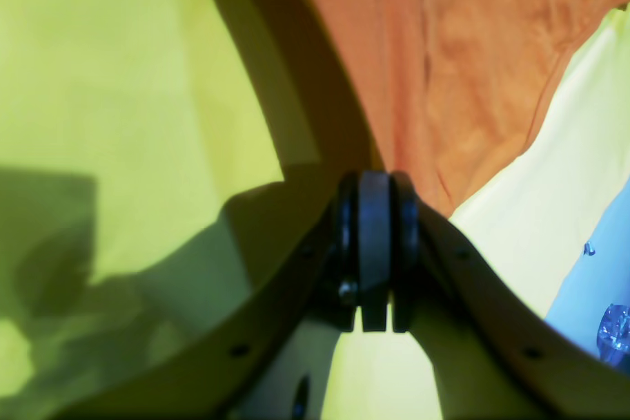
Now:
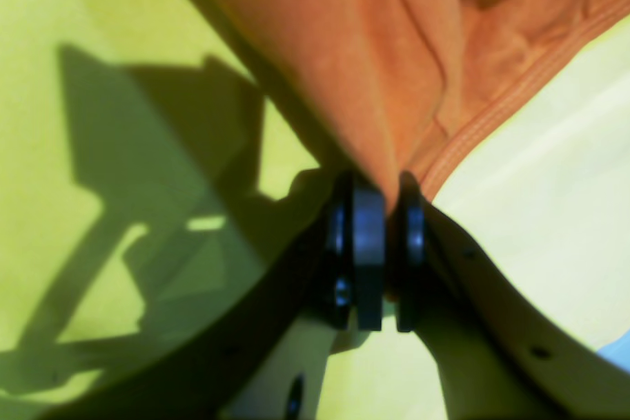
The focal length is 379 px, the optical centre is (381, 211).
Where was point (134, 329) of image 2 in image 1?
hidden
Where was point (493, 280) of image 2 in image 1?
on the gripper
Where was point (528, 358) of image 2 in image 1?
on the gripper
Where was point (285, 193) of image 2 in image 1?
hidden
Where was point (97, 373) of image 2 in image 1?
out of view
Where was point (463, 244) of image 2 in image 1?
on the gripper
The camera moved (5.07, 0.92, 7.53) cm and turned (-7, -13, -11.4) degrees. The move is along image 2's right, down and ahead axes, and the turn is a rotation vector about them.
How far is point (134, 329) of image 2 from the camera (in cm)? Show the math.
In image 1: hidden, so can't triangulate
Depth ≈ 13.0 cm
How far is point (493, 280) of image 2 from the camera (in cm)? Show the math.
In image 1: it moves with the camera, so can't triangulate
Depth ≈ 7.5 cm
